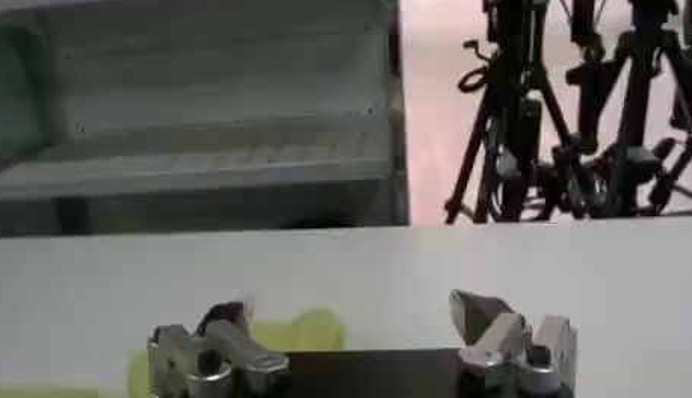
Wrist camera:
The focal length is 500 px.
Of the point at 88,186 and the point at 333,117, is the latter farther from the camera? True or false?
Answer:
true
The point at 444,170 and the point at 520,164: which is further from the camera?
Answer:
the point at 444,170
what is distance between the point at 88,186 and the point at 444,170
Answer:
85 cm
